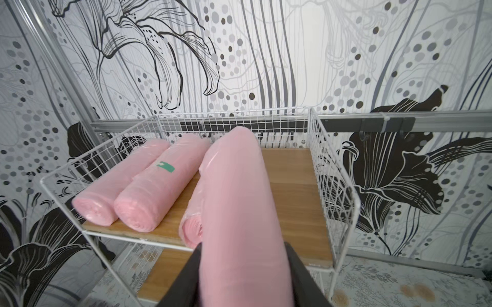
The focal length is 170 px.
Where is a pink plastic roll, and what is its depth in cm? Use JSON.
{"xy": [144, 203], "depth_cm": 17.4}
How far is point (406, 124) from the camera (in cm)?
33.2
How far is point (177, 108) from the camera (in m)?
0.493
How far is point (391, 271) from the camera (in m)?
0.491
